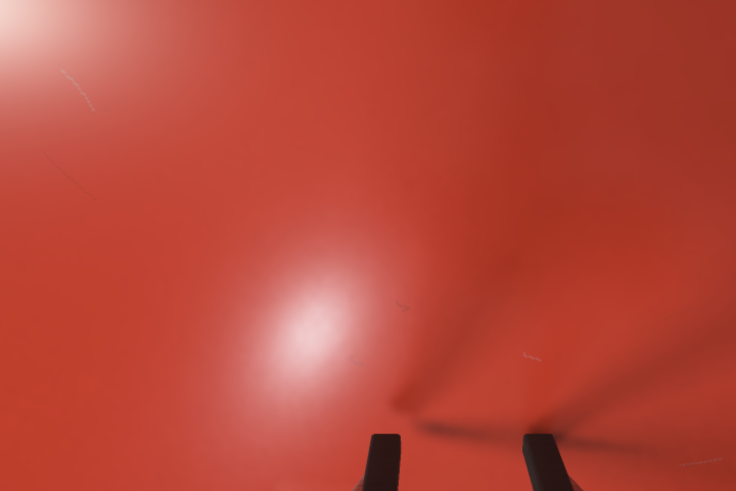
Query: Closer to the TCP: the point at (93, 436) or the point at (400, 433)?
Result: the point at (400, 433)
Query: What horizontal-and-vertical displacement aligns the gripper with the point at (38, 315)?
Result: left by 14.4cm, up by 3.6cm
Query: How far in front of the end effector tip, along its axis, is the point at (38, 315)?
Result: around 1.7cm
